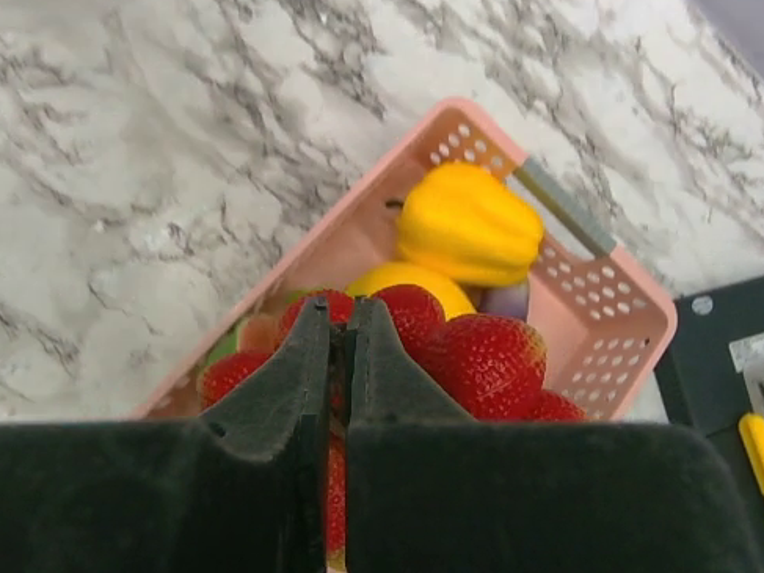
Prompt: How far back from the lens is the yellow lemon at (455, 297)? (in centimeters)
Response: Depth: 38.0 centimeters.

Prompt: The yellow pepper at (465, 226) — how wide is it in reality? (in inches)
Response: Just about 3.5 inches.

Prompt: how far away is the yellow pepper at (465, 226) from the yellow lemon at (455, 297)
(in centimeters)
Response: Roughly 4.4 centimeters.

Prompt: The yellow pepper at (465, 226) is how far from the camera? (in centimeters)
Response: I'd say 37.9 centimeters.

